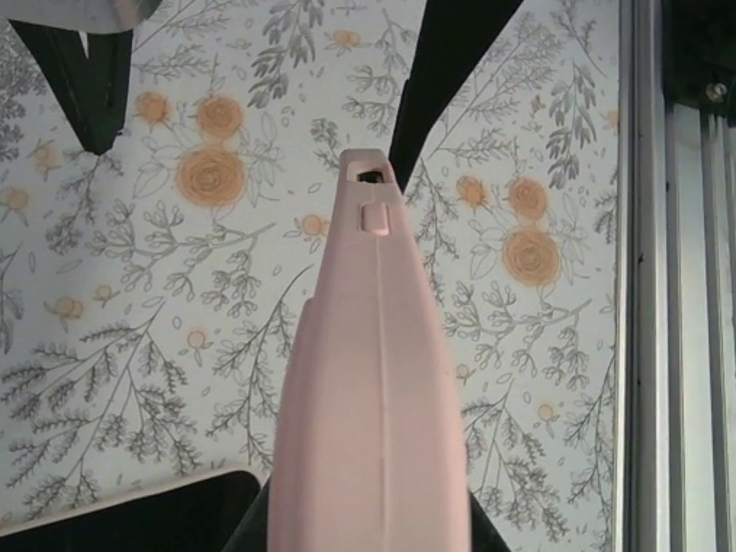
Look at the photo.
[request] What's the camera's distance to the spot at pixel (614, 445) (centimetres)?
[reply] 37.6
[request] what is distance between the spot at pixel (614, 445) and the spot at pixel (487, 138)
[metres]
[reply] 0.207
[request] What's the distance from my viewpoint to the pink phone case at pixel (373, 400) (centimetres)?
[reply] 6.3
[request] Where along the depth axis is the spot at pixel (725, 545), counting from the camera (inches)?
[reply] 14.7
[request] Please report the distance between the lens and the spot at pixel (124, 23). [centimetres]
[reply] 8.7
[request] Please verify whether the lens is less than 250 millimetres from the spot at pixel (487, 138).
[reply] No
